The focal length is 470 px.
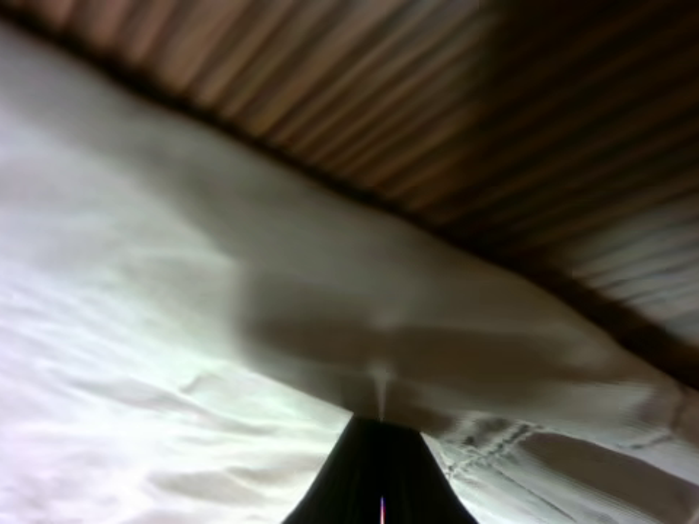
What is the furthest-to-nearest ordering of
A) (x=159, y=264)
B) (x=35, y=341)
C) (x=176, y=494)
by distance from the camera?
(x=176, y=494) → (x=35, y=341) → (x=159, y=264)

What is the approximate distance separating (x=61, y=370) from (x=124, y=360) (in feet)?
0.083

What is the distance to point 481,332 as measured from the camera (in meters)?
0.071

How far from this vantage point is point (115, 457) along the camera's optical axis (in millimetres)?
158

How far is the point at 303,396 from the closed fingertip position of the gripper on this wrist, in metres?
0.017

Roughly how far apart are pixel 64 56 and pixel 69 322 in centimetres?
6.2

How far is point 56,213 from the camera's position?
83 millimetres

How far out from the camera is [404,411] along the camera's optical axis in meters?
0.088

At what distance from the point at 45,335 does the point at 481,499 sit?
0.107 metres

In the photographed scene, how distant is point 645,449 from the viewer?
0.075m

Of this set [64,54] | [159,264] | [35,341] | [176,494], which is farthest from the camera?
[176,494]

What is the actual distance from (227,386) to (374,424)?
37mm

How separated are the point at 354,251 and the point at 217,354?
0.141 ft

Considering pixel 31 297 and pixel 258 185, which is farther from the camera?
pixel 31 297

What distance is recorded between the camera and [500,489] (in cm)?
10.0

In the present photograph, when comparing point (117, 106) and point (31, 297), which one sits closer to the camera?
point (117, 106)

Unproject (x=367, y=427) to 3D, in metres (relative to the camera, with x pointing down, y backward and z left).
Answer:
(0.028, -0.081, -0.003)

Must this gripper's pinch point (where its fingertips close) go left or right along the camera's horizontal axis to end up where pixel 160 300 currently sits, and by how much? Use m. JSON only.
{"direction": "left", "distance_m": 0.041}

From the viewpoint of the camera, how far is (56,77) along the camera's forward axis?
0.214 ft

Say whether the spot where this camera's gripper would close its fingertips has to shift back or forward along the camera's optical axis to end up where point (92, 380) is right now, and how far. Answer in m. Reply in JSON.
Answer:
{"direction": "forward", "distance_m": 0.029}

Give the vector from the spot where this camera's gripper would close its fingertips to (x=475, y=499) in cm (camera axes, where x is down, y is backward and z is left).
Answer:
(2.1, -1.3, -2.3)

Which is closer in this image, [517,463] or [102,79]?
[102,79]

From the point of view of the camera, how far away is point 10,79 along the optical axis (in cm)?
6.7

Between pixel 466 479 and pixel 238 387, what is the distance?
54mm

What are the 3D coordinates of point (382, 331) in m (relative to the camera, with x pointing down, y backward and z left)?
(0.011, -0.077, -0.005)

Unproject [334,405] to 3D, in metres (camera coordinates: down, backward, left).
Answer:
(0.029, -0.096, 0.003)

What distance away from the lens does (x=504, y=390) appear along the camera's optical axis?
0.251ft
